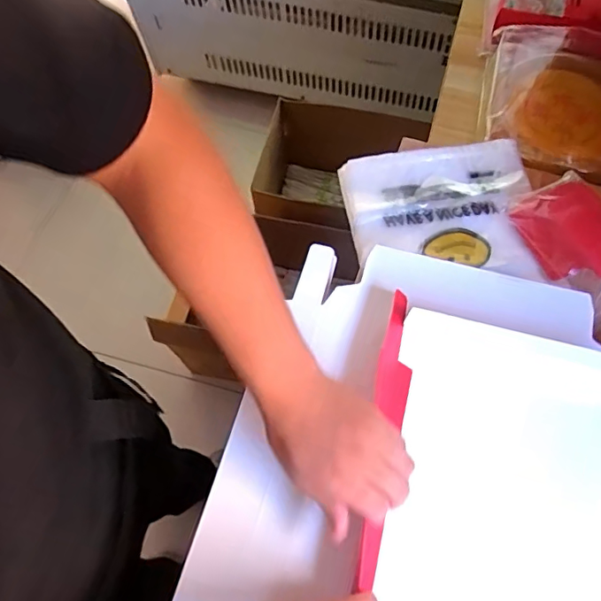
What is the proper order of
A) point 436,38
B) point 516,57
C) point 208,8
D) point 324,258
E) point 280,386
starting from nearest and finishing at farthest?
point 280,386 < point 324,258 < point 516,57 < point 436,38 < point 208,8

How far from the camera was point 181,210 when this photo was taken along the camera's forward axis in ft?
1.07

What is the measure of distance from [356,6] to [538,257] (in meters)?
0.95

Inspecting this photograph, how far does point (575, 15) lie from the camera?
1.987ft

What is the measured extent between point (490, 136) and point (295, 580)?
1.609 ft

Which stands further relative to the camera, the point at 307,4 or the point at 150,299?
the point at 307,4

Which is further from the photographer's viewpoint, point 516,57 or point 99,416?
point 516,57

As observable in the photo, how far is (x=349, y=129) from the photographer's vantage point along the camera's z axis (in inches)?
48.19

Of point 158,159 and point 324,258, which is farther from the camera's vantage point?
point 324,258

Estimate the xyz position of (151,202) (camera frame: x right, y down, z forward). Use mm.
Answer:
(-90, -63, 322)

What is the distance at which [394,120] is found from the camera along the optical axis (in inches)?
45.53

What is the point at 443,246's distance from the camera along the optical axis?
0.51 m

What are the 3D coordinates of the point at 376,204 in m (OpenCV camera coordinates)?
(0.085, -0.106, 0.535)

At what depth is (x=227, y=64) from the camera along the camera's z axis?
58.48 inches

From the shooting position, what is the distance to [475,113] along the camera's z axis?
26.15 inches

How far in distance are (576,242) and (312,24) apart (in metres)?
1.03

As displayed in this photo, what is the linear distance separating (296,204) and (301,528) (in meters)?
0.74

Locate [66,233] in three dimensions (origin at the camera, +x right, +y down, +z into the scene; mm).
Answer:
(-397, -121, 915)

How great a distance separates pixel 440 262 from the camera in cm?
47.9

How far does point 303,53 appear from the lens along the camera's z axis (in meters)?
1.34

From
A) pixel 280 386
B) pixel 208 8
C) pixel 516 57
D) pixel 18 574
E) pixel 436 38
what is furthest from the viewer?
pixel 208 8

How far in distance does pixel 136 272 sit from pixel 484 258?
0.66 meters

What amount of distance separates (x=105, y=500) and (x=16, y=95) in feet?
0.95
